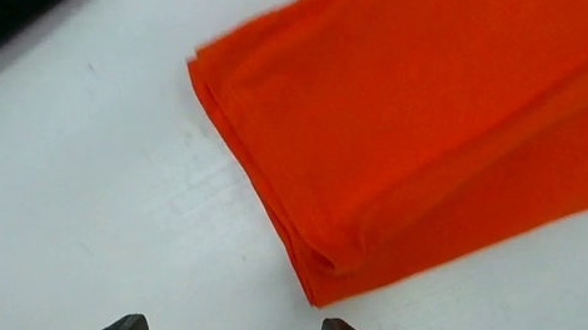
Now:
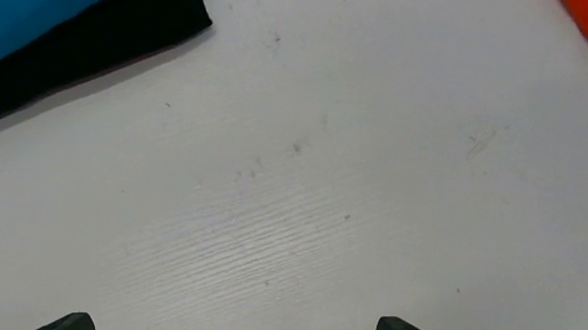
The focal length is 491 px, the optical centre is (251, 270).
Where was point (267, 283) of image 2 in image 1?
[242, 257]
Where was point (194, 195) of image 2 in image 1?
[143, 171]
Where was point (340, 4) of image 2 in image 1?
out of view
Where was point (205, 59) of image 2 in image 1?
[121, 0]
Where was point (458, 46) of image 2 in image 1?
out of view
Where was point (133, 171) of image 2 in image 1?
[70, 156]
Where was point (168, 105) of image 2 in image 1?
[90, 68]
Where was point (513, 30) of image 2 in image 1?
out of view
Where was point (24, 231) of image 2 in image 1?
out of view
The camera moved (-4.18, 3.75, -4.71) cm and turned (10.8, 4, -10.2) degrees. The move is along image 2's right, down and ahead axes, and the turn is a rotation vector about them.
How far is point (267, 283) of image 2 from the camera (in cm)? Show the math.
In image 1: (242, 257)
Lens distortion: small
With the camera's turn undone = (242, 257) rotated by (-10.8, -4, 10.2) degrees = (202, 345)
Parallax in x = 202 - 267 = -65 px
Pixels from centre = 202 - 251 = -49 px
Depth = (focal length * move right - pixels from centre * move ahead) / parallax = (491 * (-4.18) - (-49) * (-4.71)) / (-65) = (-2052.38 - 230.79) / (-65) = -2283.17 / (-65) = 35.1 cm
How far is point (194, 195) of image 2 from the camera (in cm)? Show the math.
In image 1: (143, 171)
Lens distortion: small
With the camera's turn undone = (143, 171) rotated by (-10.8, -4, 10.2) degrees = (121, 243)
Parallax in x = 121 - 194 = -73 px
Pixels from centre = 121 - 251 = -130 px
Depth = (focal length * move right - pixels from centre * move ahead) / parallax = (491 * (-4.18) - (-130) * (-4.71)) / (-73) = (-2052.38 - 612.3) / (-73) = -2664.68 / (-73) = 36.5 cm
